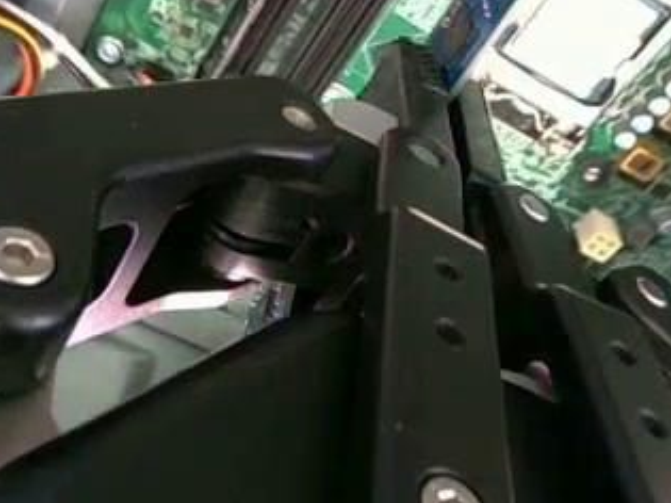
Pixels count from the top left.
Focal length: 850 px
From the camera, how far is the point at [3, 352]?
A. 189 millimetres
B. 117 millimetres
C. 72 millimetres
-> C.
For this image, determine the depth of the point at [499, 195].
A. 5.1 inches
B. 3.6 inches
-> A.
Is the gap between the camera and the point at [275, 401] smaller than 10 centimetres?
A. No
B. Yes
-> B.
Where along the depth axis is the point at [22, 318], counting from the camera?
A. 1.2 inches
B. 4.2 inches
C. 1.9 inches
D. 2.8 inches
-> D.
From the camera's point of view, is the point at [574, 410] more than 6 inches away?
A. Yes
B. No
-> B.
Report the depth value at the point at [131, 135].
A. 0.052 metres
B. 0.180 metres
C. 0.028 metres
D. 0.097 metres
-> D.
